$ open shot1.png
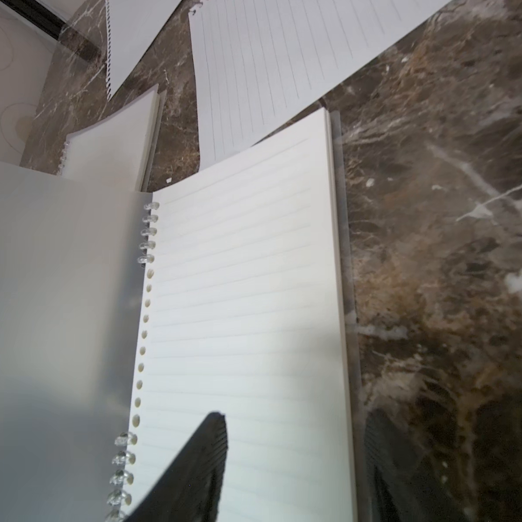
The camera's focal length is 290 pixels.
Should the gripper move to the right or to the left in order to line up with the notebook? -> left
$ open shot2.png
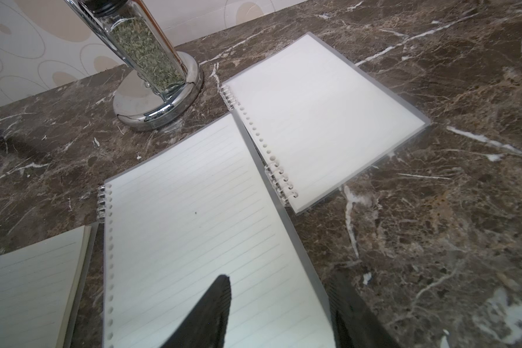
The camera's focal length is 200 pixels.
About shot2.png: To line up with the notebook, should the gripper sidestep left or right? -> left
